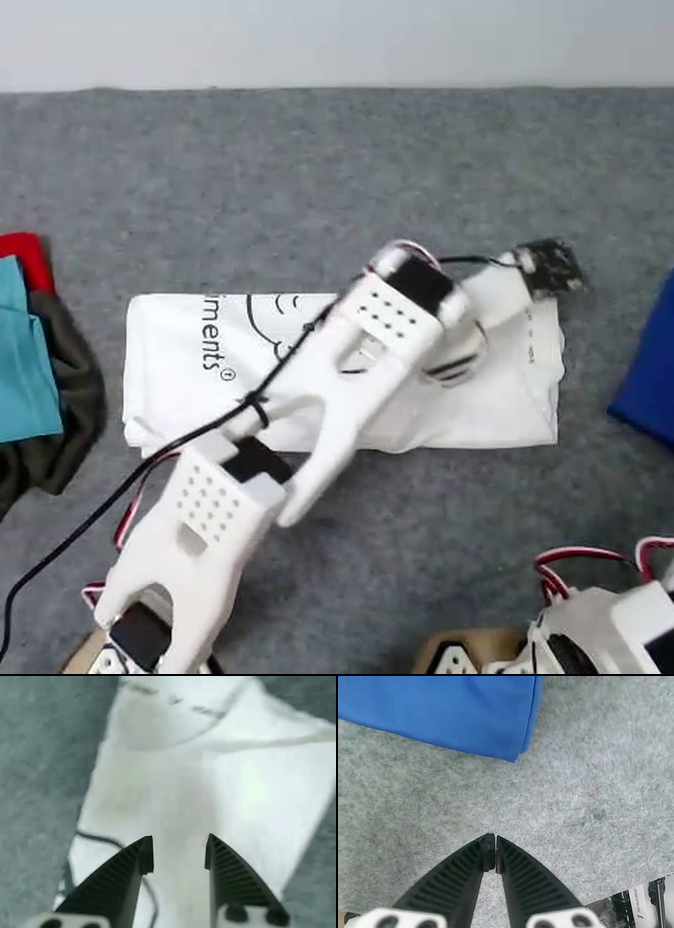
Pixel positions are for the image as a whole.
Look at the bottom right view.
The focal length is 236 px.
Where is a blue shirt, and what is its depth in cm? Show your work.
Pixel: (443, 707)
Endpoints: (342, 719), (534, 719)
Apparent size = 534 − 342 = 192 px
Actual size ≈ 14.1 cm
Distance from the camera = focal length × actual size ÷ apparent size = 236 × 14.1 ÷ 192 = 17.3 cm
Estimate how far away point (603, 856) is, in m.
0.257
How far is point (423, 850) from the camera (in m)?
0.224
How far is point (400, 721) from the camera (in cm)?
17.4
